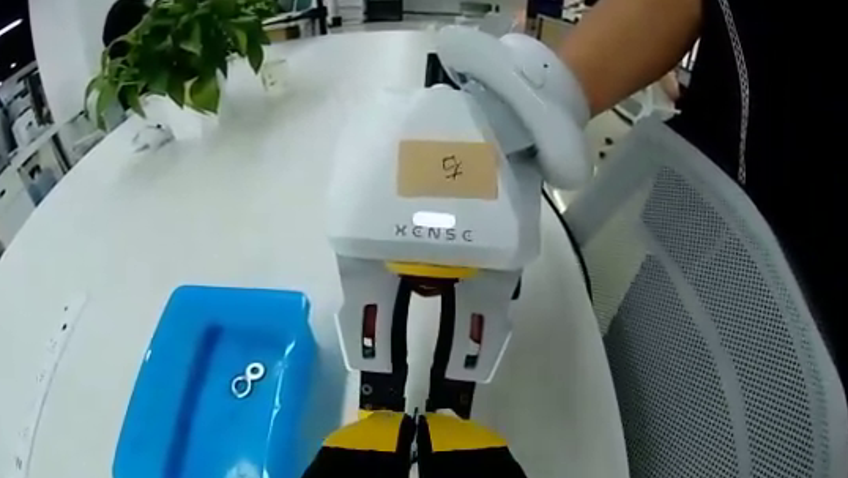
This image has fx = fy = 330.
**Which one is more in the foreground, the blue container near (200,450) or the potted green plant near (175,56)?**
the blue container

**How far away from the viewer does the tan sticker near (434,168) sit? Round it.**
about 8 cm

